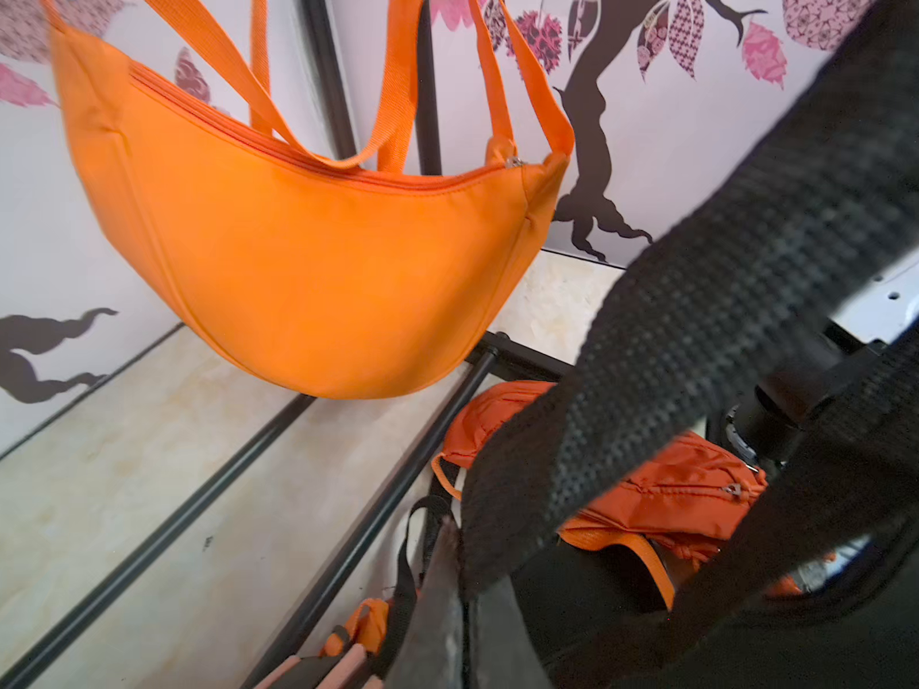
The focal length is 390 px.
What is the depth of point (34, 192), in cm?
44.9
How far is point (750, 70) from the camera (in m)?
0.481
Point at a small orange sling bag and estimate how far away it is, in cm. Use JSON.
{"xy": [342, 274], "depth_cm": 27.0}
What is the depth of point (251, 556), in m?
0.358
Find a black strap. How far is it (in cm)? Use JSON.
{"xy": [885, 147], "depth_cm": 4.6}
